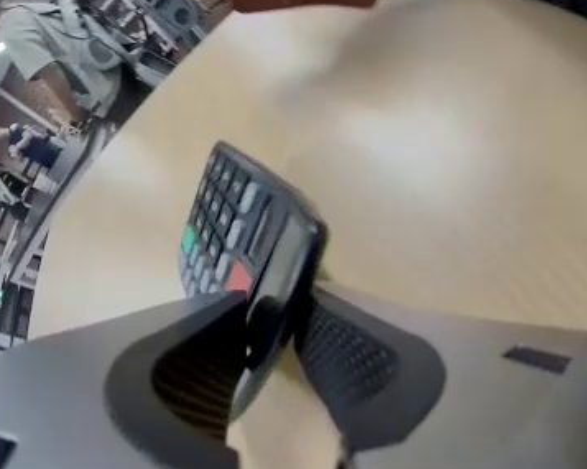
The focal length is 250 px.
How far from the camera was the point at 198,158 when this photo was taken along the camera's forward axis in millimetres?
277

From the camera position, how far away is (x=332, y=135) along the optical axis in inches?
7.58

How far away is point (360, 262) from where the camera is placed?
15.0cm

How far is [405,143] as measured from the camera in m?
0.160

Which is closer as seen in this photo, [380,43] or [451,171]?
[451,171]

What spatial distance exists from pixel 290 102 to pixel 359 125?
9.0 centimetres

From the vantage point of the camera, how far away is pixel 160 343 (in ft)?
0.223

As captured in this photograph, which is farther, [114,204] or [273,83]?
[114,204]

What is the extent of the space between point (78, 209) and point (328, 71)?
595mm

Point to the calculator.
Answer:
(242, 229)

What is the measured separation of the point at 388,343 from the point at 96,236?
44.1 cm

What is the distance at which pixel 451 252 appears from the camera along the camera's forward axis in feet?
0.420

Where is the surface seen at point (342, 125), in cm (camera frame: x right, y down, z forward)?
(4.3, -8.8, 19.1)

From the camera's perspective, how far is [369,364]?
78mm

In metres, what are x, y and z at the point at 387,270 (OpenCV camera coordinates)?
(0.052, 0.022, 0.142)

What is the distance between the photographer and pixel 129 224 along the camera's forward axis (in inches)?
11.79

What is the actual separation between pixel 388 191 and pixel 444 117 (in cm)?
7.0

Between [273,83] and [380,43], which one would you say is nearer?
[380,43]
